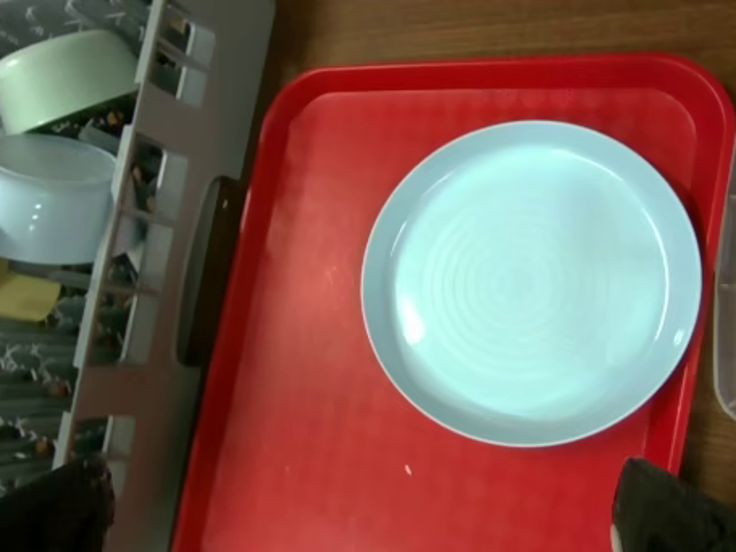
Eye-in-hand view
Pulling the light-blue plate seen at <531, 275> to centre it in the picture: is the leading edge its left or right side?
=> left
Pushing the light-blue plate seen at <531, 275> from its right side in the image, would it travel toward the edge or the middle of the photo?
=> the middle
